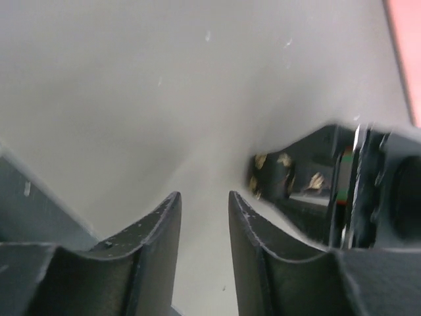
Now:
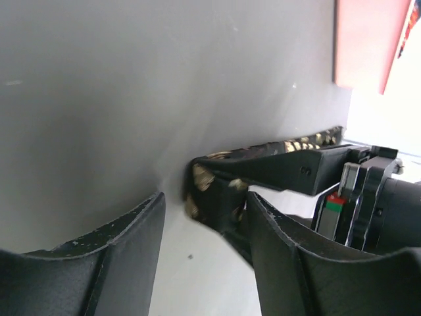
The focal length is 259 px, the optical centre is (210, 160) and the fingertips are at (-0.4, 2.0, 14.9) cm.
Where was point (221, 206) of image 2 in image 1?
[271, 178]
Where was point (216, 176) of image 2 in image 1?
[267, 156]
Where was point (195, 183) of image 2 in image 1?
[255, 165]
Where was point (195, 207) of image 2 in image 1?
[255, 182]
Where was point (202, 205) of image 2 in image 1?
[258, 181]
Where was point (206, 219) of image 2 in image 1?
[262, 190]
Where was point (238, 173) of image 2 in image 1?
[285, 151]
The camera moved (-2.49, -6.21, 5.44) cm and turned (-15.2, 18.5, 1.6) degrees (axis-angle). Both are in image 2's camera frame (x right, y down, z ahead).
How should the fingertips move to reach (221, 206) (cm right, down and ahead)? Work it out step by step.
In image 1: (271, 178)
Lens distortion: small
Without the rotation = (271, 178) rotated by (15.2, -18.5, -1.6) degrees = (186, 108)
Parallax in y = 108 - 206 = -98 px
Pixels from centre = 108 - 160 = -52 px
Depth = (focal length * move down - pixels from centre * move ahead) / parallax = (259 * (-6.21) - (-52) * 5.44) / (-98) = (-1608.39 - (-282.88)) / (-98) = -1325.51 / (-98) = 13.5 cm
Right of the camera = (x - centre x) * depth / focal length = (221 - 210) * 13.5 / 259 = 0.6 cm
Down from the camera = (y - centre y) * depth / focal length = (206 - 160) * 13.5 / 259 = 2.4 cm
Offset = (right, down, depth) - fingertips = (0.6, 2.4, 13.5) - (-0.4, 2.0, 14.9) = (1.0, 0.4, -1.4) cm
If I closed now, would that point be between the fingertips? yes
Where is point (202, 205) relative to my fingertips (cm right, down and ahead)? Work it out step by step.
In image 1: (258, 181)
Lens distortion: small
Without the rotation = (258, 181) rotated by (15.2, -18.5, -1.6) degrees = (173, 111)
Parallax in y = 111 - 205 = -94 px
Pixels from centre = 111 - 160 = -49 px
Depth = (focal length * move down - pixels from centre * move ahead) / parallax = (259 * (-6.21) - (-49) * 5.44) / (-94) = (-1608.39 - (-266.56)) / (-94) = -1341.83 / (-94) = 14.3 cm
Right of the camera = (x - centre x) * depth / focal length = (202 - 210) * 14.3 / 259 = -0.4 cm
Down from the camera = (y - centre y) * depth / focal length = (205 - 160) * 14.3 / 259 = 2.5 cm
Offset = (right, down, depth) - fingertips = (-0.4, 2.5, 14.3) - (-0.4, 2.0, 14.9) = (0.0, 0.5, -0.6) cm
If I closed now, would that point be between the fingertips? yes
